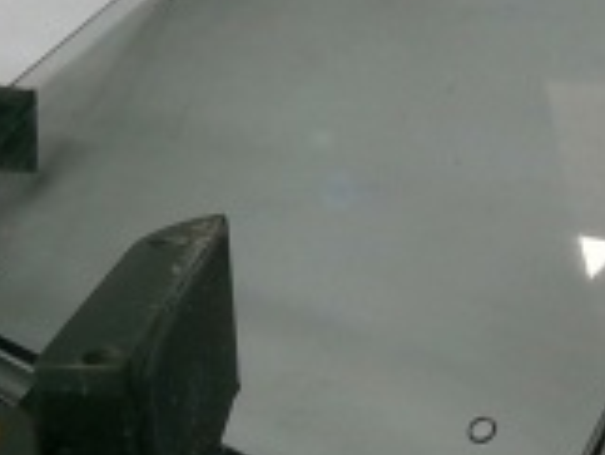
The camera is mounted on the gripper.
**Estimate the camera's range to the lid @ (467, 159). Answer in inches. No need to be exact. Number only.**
6

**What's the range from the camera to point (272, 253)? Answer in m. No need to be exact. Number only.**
0.17

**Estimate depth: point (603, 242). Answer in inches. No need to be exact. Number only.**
5

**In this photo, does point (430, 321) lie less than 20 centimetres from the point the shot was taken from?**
Yes

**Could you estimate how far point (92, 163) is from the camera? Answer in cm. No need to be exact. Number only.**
23

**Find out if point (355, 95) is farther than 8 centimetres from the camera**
Yes

